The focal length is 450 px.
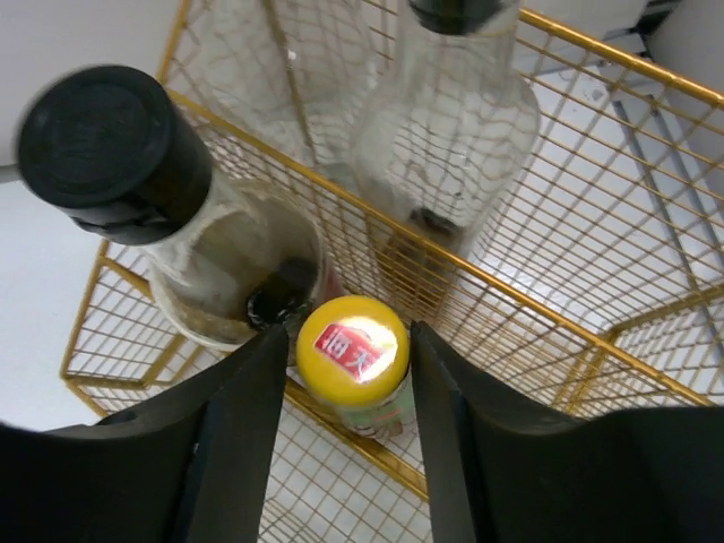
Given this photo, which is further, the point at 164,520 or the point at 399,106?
the point at 399,106

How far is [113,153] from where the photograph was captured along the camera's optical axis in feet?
0.271

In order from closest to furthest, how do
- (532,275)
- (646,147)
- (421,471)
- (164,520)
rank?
(164,520) → (421,471) → (532,275) → (646,147)

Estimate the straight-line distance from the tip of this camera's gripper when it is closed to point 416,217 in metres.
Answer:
0.050

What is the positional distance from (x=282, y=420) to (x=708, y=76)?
0.471 metres

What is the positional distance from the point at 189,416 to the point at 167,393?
0.020 meters

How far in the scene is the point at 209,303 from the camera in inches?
6.45

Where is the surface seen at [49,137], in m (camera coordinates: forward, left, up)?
(0.084, 0.060, 0.026)

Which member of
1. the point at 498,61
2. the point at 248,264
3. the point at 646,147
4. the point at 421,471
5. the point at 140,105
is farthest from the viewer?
the point at 646,147

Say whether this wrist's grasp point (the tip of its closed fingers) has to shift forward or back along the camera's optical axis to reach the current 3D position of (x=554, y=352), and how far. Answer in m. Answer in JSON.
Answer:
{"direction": "forward", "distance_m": 0.182}

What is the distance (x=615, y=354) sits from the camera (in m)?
0.146

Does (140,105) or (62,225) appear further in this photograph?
(62,225)

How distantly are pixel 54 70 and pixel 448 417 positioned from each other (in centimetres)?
42.9

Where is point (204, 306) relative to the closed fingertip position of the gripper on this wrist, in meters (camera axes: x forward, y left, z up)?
(0.015, 0.054, 0.008)

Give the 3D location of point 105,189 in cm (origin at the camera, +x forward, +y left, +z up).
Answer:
(8.2, 4.8, 1.6)

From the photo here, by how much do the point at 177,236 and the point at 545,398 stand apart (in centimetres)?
29.4

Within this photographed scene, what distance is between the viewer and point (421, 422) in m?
0.122

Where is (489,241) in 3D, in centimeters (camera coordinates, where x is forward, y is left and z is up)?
(36.1, -10.1, 2.7)

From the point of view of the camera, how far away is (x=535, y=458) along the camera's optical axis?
46 millimetres

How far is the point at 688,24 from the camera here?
407mm

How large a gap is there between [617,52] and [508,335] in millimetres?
231

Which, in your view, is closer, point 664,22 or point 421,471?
point 421,471

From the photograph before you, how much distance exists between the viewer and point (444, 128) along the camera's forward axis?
12.9 cm

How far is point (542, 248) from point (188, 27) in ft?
0.888

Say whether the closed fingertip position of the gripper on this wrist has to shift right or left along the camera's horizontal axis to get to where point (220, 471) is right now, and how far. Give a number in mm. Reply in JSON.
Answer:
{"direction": "left", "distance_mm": 21}

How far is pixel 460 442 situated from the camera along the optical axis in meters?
0.072

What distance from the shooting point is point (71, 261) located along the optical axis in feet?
1.302
